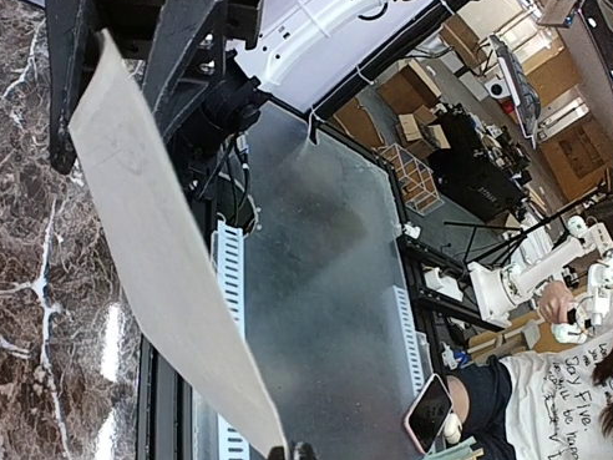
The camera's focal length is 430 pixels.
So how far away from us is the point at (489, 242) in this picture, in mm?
3707 mm
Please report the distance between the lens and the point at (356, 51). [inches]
29 in
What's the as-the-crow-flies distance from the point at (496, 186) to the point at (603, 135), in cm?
227 cm
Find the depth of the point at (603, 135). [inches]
170 in
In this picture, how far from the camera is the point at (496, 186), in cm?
354 cm
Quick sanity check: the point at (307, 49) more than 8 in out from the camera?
yep
